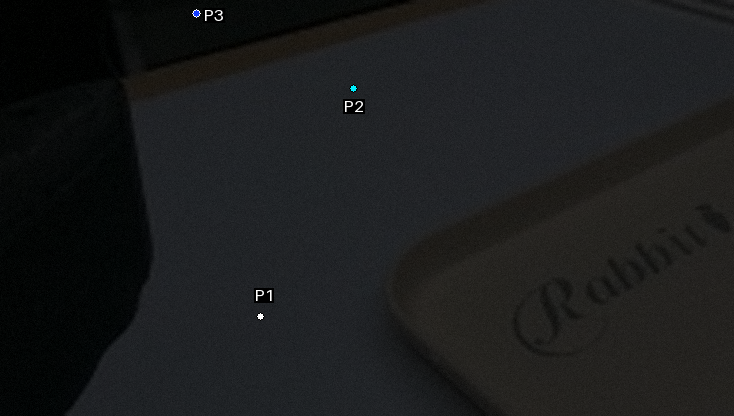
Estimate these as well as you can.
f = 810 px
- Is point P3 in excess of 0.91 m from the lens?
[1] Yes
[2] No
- 1
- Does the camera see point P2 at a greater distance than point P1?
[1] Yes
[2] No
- 1
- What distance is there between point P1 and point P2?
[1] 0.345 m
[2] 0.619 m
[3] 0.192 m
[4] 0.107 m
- 3
